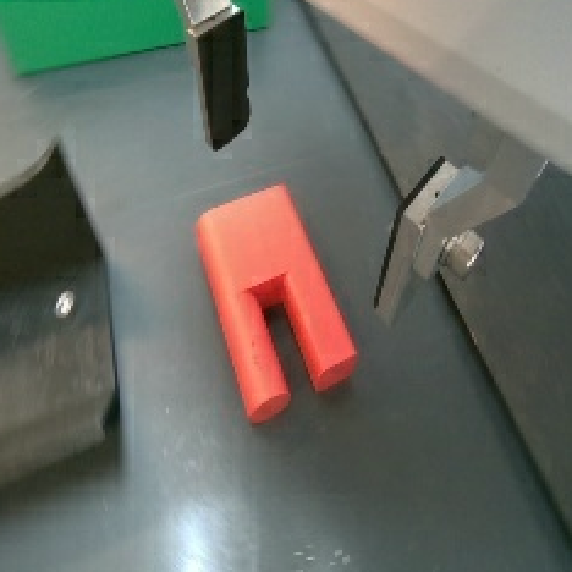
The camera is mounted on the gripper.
Roughly how far is point (52, 152) from point (155, 389) in the actual scene? (Unit: meters) Use a full sentence.
Answer:
The estimated distance from point (155, 389) to point (52, 152) is 0.106 meters.
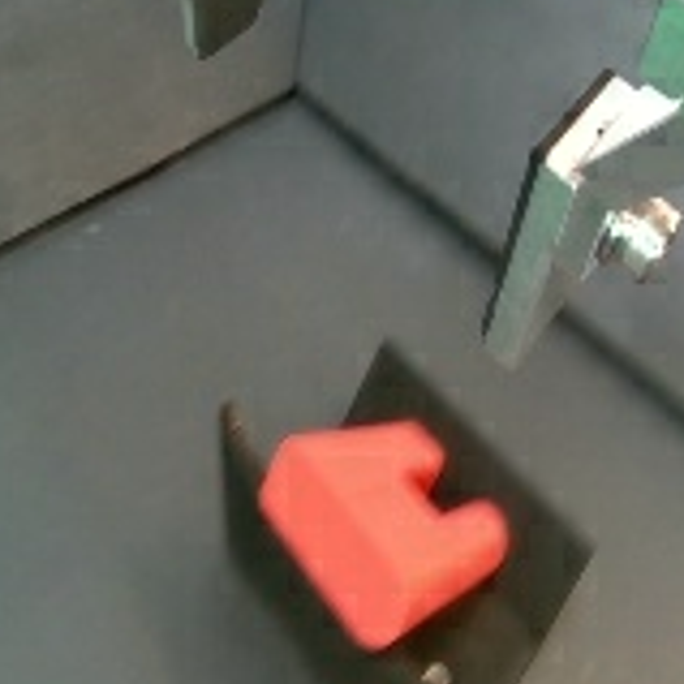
Roughly how far is point (10, 298) from point (247, 307) in the actual scene? (Unit: meters) Use a full sentence.
Answer:
The estimated distance from point (247, 307) to point (10, 298) is 0.138 meters.
